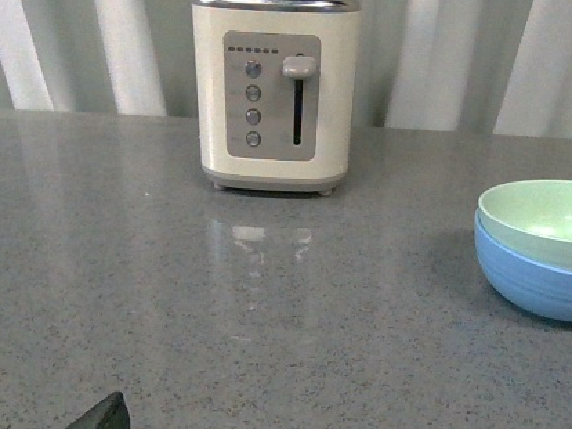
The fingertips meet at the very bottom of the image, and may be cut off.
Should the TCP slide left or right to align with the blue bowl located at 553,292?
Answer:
right
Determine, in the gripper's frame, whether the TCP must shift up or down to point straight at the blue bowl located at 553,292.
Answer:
down
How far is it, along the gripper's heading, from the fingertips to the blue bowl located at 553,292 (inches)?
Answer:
8.9 in
